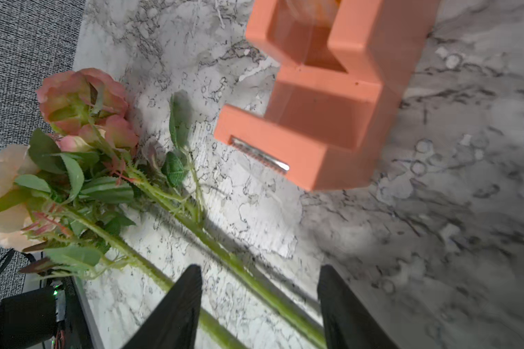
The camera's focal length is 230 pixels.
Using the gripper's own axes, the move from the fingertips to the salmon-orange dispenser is 2.1 cm to the right, 8.4 cm up and 0.1 cm forward.
